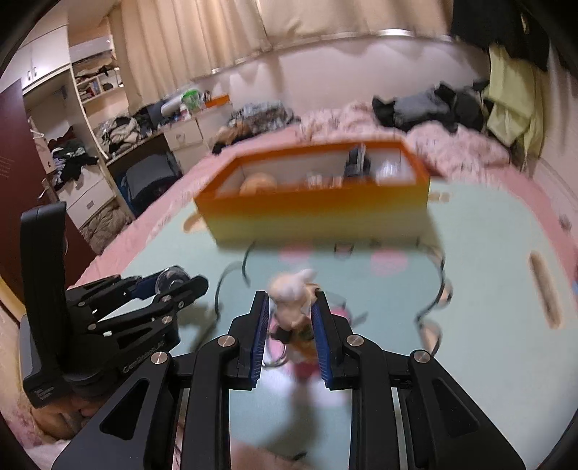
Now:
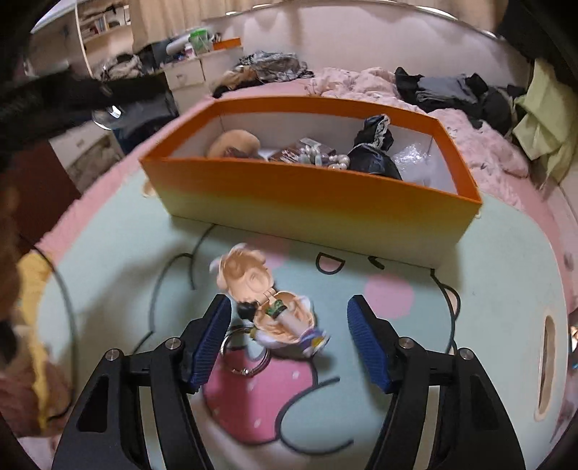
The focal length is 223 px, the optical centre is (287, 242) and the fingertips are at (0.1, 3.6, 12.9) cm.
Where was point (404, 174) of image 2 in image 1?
[380, 180]
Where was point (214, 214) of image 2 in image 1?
[253, 233]
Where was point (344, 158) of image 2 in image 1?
[340, 179]
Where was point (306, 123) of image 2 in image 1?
[306, 161]
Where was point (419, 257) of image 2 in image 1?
[403, 231]
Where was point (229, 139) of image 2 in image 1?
[254, 180]
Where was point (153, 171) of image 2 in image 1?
[205, 208]
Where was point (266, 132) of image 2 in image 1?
[278, 173]
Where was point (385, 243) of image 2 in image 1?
[376, 226]
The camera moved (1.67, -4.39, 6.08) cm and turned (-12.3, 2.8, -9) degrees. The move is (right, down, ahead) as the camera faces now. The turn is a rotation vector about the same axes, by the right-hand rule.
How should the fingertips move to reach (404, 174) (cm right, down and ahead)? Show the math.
Same point in image 1: (380, 180)
Lens distortion: too large to triangulate
Depth by eye ≈ 17.9 cm
Right of the camera ≈ 10.8 cm
Down from the camera ≈ -6.3 cm
From the fingertips = (right, down, depth) - fingertips = (10.8, -6.3, 17.9) - (0.1, 3.6, 12.9) = (10.7, -9.9, 5.0) cm
If I closed now, would that point be between the fingertips? no
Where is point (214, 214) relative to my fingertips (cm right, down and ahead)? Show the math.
Same point in image 1: (253, 233)
Lens distortion: small
With the camera's turn undone = (253, 233) rotated by (12.3, -2.8, 9) degrees = (246, 177)
Disparity in y = 177 - 214 = -37 px
Pixels from centre = 177 - 242 = -65 px
Depth = (focal length × move down - pixels from centre × move ahead) / disparity = (223 × (-4.39) - (-65) × 6.08) / (-37) = (-978.97 - (-395.2)) / (-37) = -583.77 / (-37) = 15.8 cm
Right of the camera ≈ -5.4 cm
Down from the camera ≈ -2.1 cm
From the fingertips = (right, down, depth) - fingertips = (-5.4, -2.1, 15.8) - (0.1, 3.6, 12.9) = (-5.5, -5.7, 2.9) cm
If I closed now, would that point be between the fingertips? no
